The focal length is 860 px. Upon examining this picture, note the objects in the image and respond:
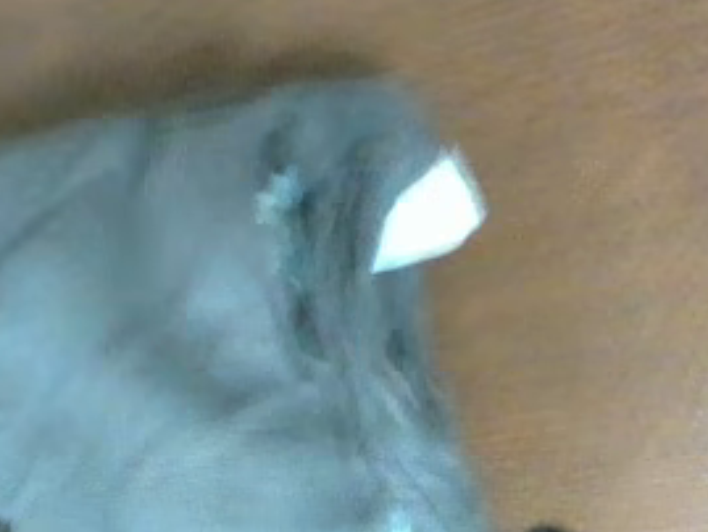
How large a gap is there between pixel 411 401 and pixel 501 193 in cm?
6.3

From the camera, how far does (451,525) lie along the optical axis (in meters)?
0.243

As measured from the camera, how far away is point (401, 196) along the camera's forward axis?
242 millimetres

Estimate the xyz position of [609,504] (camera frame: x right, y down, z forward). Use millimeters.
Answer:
(67, 63, 235)

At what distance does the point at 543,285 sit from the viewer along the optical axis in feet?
0.788

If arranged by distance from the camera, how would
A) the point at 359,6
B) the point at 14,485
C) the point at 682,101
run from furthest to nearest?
the point at 14,485
the point at 359,6
the point at 682,101

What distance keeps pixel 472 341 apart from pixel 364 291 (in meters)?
0.033

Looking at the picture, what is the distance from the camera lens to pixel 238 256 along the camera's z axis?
0.854ft

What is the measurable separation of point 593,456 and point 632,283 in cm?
4.7

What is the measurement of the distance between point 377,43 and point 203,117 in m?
0.058

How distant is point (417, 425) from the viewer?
24.4cm

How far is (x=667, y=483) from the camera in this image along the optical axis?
23.2cm

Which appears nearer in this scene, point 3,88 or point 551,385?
point 551,385

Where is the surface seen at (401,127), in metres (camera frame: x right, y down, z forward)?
(0.013, -0.039, 0.245)

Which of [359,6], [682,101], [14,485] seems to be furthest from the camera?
[14,485]

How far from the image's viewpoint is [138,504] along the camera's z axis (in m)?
0.267

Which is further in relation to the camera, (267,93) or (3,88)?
(3,88)

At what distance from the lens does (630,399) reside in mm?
234

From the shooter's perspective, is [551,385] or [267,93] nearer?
[551,385]

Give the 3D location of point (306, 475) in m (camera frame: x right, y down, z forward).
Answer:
(-0.014, 0.062, 0.254)

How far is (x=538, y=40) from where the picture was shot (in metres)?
0.242

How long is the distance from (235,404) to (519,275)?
0.093 metres
